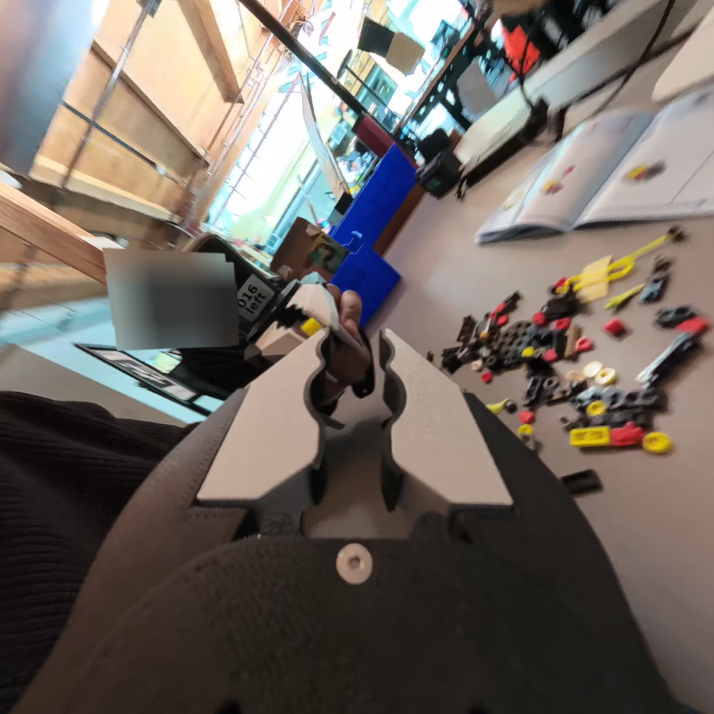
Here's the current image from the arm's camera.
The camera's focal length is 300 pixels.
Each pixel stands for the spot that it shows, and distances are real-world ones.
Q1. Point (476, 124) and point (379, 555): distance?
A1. 3.0 ft.

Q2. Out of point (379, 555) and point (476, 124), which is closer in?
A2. Point (379, 555).

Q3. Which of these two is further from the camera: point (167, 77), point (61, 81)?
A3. Point (167, 77).

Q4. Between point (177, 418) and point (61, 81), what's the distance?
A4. 9.6 ft.

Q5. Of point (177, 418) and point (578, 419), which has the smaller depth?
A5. Point (578, 419).

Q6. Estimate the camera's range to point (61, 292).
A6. 12.7 ft.

